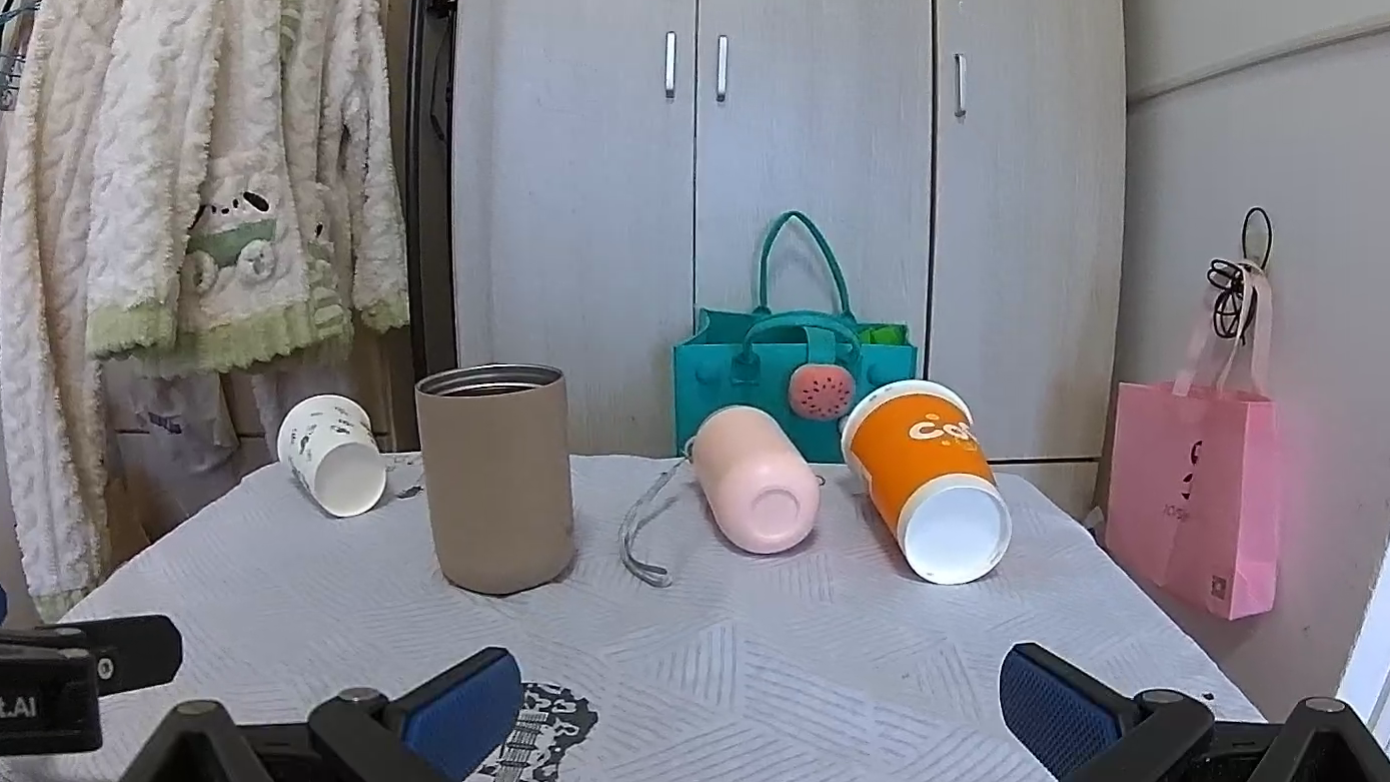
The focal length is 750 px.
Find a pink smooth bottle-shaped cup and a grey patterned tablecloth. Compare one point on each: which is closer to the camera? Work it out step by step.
Pink smooth bottle-shaped cup: at (756, 478), depth ≈ 39.5 cm
Grey patterned tablecloth: at (771, 693), depth ≈ 28.8 cm
Comparison: 28.8 < 39.5
Closer to the camera: grey patterned tablecloth
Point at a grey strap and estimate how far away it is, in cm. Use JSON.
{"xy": [627, 536], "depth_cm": 42.6}
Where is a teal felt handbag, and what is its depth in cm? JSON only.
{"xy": [786, 382], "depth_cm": 88.9}
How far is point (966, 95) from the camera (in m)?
0.985
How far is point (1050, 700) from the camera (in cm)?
10.9
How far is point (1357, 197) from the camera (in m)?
0.569
